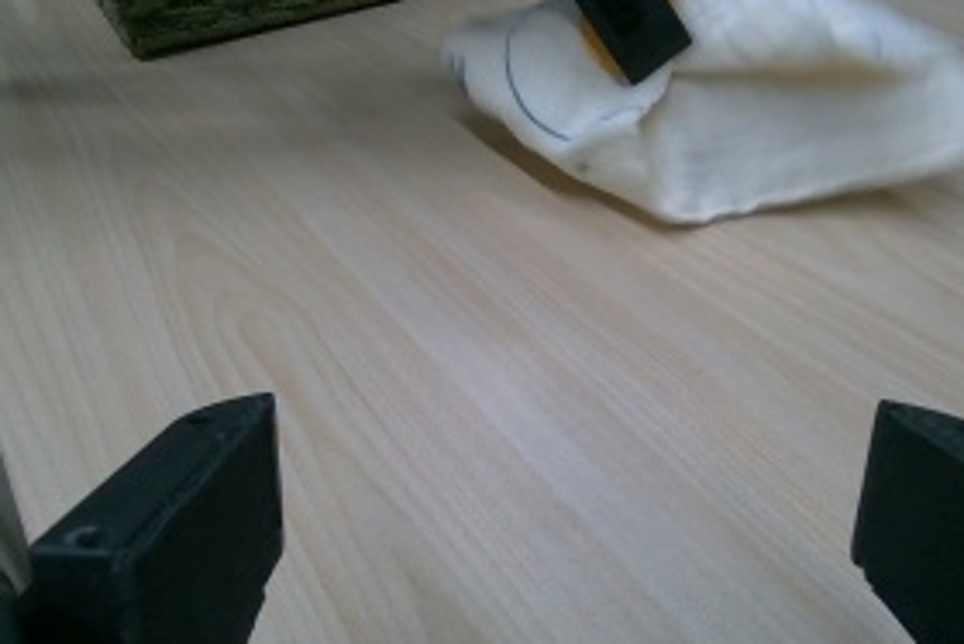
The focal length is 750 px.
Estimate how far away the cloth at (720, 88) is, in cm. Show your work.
Real span ≈ 14.7 cm
Endpoints: (510, 130), (952, 42)
Span in pixels = √((952 − 510)² + (130 − 42)²) = 451 px
Distance = focal length × real span ÷ span in pixels = 750 × 14.7 ÷ 451 = 24.4 cm
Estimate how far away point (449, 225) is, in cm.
25.3
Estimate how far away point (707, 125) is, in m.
0.247
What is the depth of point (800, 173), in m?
0.256
